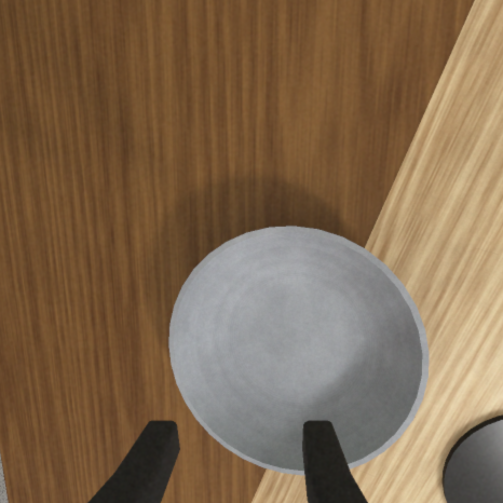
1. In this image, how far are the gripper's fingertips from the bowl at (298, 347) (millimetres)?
103
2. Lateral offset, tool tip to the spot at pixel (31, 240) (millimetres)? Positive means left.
166
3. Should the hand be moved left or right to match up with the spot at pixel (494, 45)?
right
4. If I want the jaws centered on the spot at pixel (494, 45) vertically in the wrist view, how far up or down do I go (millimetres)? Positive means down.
-130
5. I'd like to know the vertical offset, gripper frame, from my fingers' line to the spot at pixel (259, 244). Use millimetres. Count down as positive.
-38
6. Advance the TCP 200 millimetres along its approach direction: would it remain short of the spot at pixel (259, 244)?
no
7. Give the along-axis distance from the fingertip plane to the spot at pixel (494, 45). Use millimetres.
105
